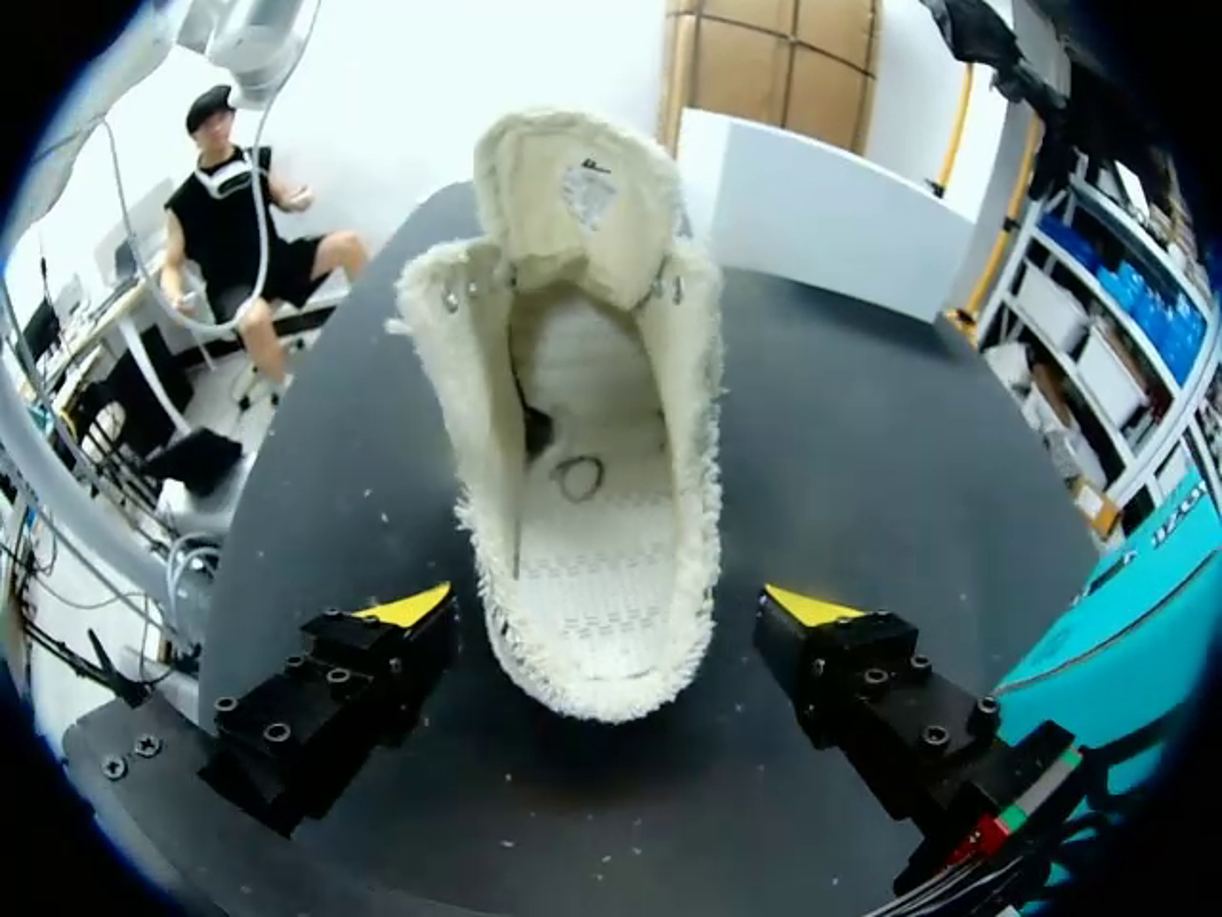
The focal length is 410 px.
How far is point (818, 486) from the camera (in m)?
0.19
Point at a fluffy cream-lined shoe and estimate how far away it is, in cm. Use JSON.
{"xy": [600, 524], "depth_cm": 15.5}
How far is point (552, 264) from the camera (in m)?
0.17
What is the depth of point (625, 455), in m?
0.18
